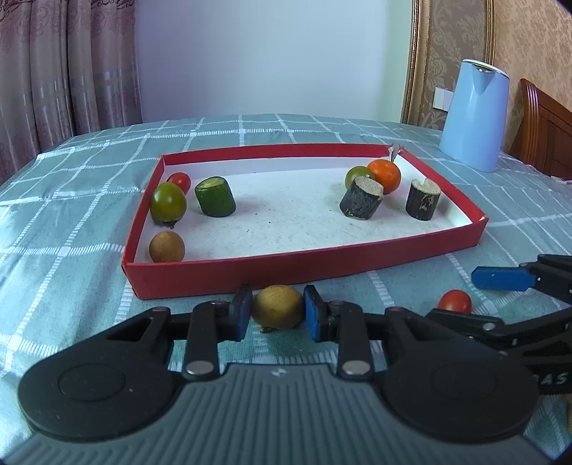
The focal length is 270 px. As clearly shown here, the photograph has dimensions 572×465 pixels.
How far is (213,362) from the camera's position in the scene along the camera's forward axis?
6.3 centimetres

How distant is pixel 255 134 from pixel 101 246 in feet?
1.150

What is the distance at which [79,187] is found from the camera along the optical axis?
293 mm

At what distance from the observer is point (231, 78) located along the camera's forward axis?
41.12 inches

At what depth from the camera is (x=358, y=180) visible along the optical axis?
249 millimetres

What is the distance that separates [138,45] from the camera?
94.1cm

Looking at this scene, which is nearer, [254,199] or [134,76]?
[254,199]

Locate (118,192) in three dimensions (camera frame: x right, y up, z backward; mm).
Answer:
(-194, 41, -281)

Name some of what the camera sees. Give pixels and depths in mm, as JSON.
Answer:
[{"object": "orange", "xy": [385, 174], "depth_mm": 284}, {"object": "checked tablecloth", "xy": [72, 200], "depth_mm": 264}, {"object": "red tray", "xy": [304, 267], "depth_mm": 173}, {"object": "blue kettle", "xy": [474, 114], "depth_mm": 411}, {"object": "green fruit", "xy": [358, 172], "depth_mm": 276}, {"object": "yellow-brown fruit", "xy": [278, 310], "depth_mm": 136}]

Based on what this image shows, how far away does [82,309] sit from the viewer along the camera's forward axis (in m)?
0.146

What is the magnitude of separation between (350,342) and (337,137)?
1.534 ft

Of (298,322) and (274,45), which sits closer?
(298,322)

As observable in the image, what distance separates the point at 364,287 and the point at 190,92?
48.15 inches

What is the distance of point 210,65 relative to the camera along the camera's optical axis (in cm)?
101.2

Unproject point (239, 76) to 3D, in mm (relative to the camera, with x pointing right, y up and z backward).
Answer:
(-172, 661, -1035)

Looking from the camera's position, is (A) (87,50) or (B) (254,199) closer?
(B) (254,199)

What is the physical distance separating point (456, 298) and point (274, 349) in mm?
126

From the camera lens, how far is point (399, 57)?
852 millimetres
